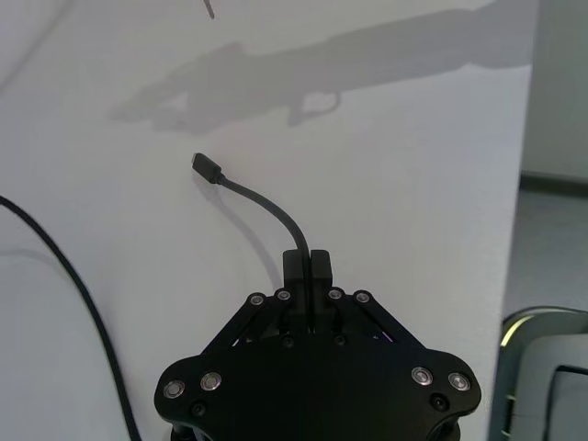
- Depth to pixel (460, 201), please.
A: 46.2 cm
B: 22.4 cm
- B
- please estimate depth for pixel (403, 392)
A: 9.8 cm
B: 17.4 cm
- A
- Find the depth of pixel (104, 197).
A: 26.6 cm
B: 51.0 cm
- A
